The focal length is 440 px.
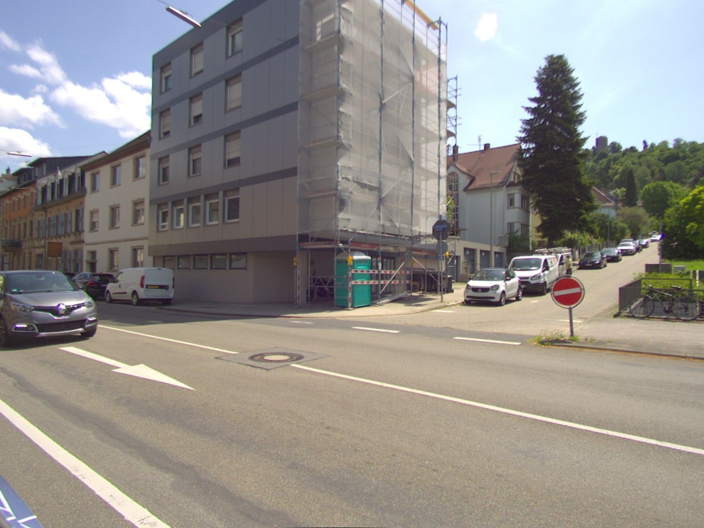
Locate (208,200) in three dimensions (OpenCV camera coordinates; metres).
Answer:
(-7.57, -3.23, 22.96)

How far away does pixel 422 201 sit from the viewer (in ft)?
70.8

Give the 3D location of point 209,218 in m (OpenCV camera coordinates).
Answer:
(-7.62, -2.33, 23.20)

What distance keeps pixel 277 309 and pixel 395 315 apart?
16.1 feet

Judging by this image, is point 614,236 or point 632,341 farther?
point 614,236

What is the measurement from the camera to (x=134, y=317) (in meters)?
15.2

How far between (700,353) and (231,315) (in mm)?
12954

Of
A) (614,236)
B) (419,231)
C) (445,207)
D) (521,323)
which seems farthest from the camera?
(614,236)

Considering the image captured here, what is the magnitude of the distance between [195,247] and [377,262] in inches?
387

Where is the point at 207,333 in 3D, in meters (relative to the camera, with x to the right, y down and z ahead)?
(-3.53, 1.65, 10.61)

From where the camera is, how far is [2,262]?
4875cm

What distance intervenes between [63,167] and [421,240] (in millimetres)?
44100

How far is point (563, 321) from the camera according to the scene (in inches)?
550

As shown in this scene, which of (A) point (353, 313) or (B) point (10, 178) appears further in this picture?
(B) point (10, 178)

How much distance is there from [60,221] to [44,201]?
589cm

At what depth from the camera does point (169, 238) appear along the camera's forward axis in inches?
987

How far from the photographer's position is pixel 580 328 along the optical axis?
11664 millimetres

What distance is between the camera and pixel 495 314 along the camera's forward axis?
16.0 m

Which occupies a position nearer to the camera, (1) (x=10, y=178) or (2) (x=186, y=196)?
(2) (x=186, y=196)

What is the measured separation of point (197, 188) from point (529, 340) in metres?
19.3

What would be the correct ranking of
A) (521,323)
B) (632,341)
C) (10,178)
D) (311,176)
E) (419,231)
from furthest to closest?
(10,178) > (419,231) > (311,176) > (521,323) > (632,341)

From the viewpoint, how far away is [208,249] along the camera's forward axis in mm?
22568

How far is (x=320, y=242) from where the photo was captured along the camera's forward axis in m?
19.3
